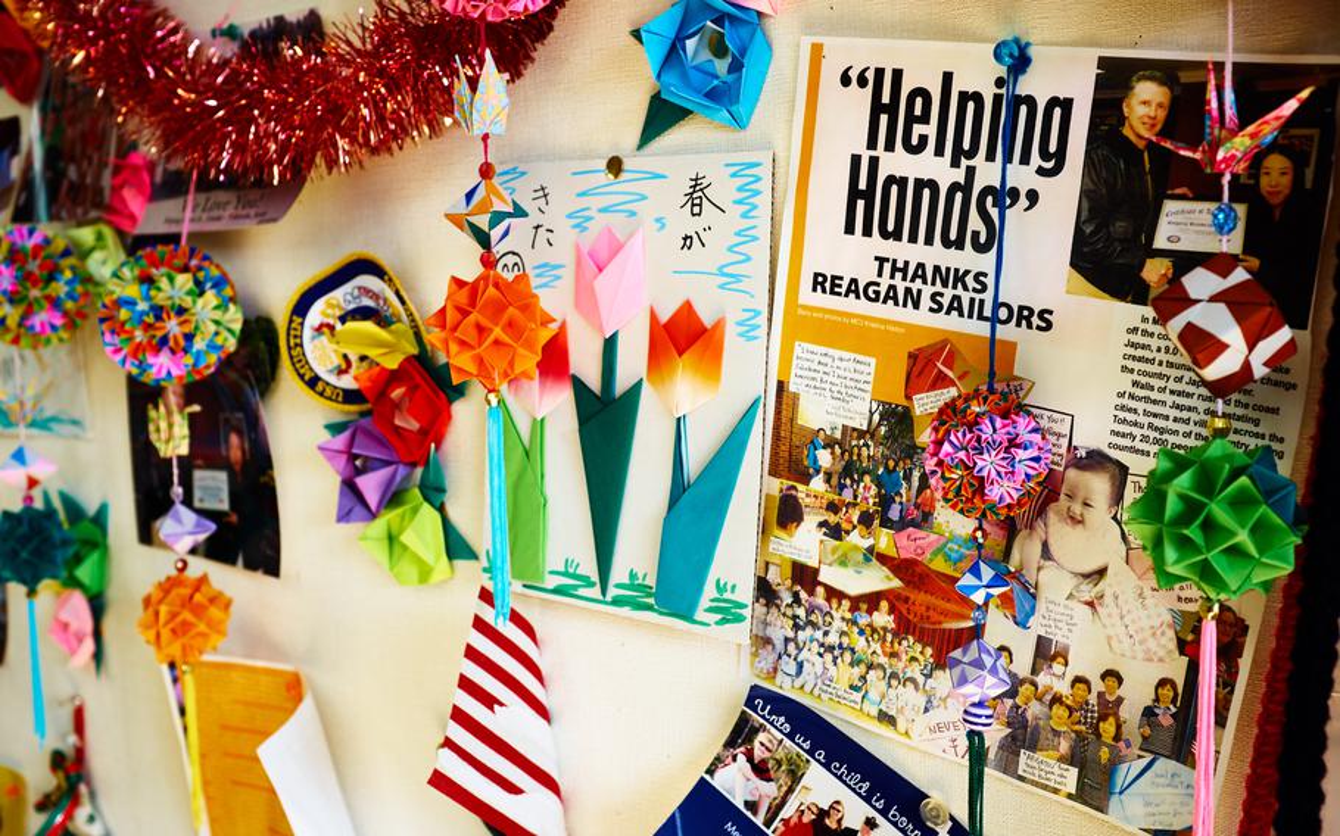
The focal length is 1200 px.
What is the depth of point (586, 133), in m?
0.761
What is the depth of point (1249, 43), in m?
0.561
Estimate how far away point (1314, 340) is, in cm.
56.1
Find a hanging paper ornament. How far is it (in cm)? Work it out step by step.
Position in the image: (492, 358)
Edge pixels: (486, 252), (504, 620)
Span in the image = sqrt((504 - 486)^2 + (620 - 252)^2) = 368 px
Physical span: about 21.5 cm
Distance = focal length * physical span / span in the image = 1200 * 21.5 / 368 = 70.1 cm
